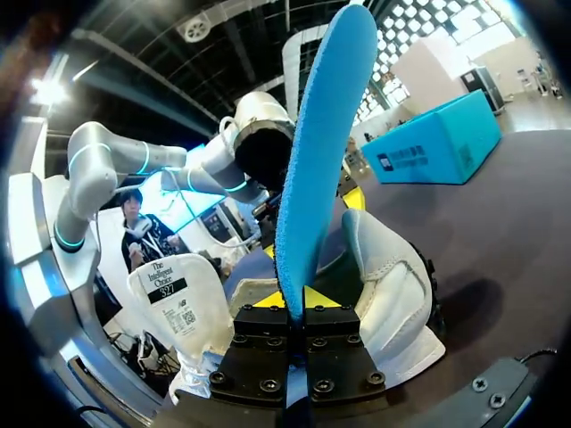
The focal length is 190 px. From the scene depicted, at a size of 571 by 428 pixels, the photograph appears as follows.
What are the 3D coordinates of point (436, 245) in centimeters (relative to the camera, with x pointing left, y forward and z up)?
(-17.5, 18.9, -3.3)

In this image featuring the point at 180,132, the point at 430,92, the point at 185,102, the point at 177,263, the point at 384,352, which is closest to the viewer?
the point at 384,352

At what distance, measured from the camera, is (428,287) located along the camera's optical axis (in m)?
0.091

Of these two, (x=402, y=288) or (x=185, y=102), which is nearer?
(x=402, y=288)

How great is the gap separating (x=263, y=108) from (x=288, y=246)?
28.6cm

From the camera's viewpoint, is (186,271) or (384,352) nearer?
(384,352)

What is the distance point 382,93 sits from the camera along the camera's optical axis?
5455mm

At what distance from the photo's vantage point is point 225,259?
12.990 feet

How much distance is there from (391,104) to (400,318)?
25.430 feet

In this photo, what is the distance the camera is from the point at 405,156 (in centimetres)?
37.9

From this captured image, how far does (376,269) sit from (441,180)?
345mm

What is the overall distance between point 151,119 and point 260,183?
18.973 ft

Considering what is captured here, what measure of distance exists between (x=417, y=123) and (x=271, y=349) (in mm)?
397

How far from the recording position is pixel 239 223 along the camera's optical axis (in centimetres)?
444.2

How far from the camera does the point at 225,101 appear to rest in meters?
5.136

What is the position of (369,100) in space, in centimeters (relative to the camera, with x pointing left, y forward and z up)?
(-288.1, 606.5, 478.6)

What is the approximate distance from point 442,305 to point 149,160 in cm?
68.6

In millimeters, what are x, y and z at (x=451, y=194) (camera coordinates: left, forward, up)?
(-272, 251, 43)

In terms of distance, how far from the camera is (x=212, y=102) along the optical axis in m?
4.884

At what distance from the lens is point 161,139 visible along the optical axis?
454.7cm

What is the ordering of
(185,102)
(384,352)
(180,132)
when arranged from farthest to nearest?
(180,132) > (185,102) > (384,352)

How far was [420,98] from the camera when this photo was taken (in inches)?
153.14
